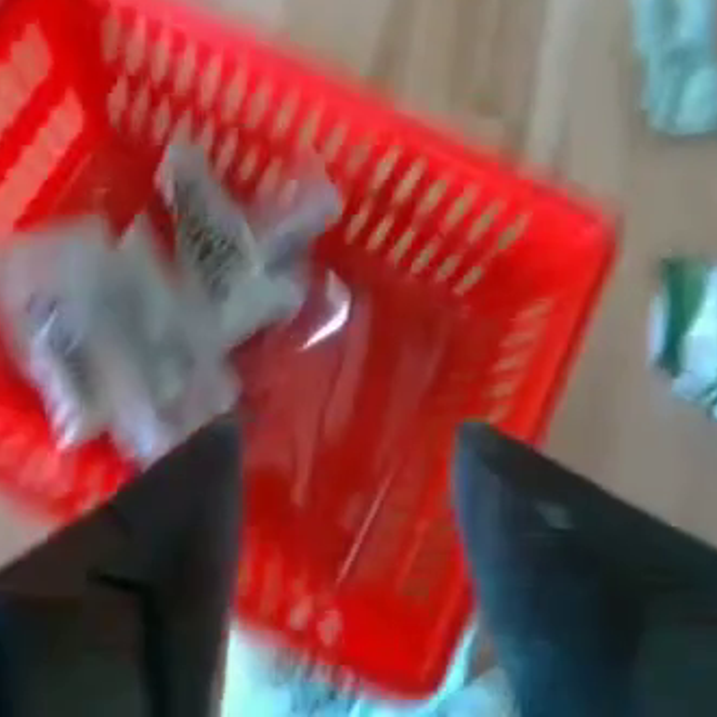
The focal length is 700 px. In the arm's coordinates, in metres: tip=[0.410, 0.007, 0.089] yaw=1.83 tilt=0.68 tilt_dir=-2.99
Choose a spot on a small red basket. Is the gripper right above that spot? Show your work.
Small red basket: at (85, 70)
Going straight down, the gripper lands at: (308, 506)
Error right in the image ≈ -0.062 m
Error up in the image ≈ 0.110 m
Image right, in the arm's axes = (cos(yaw), sin(yaw)) = (cos(1.83), sin(1.83)) = (-0.256, 0.967)
Image up, in the arm's axes = (-sin(yaw), cos(yaw)) = (-0.967, -0.256)
Move = error right × image right + error up × image up = -0.062 × (-0.256, 0.967) + 0.110 × (-0.967, -0.256) = (-0.090, -0.088) m
Goal = tip + move = (0.410, 0.007) + (-0.090, -0.088) = (0.320, -0.081) m
Distance to move = √((-0.090)² + (-0.088)²) = 0.126 m
Lined up (within 0.02 m)? 0.126 ≥ 0.02, so no
